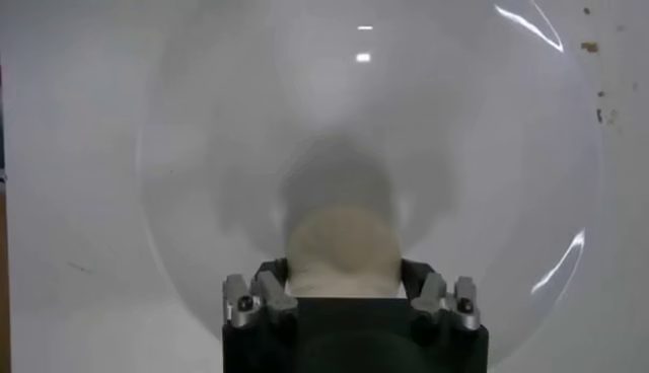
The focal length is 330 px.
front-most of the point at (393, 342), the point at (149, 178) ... the point at (393, 342)
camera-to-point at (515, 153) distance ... 25 centimetres
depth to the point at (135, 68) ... 24 centimetres
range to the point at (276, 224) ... 24 centimetres
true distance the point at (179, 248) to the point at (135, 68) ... 14 centimetres
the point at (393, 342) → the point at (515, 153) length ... 19 centimetres
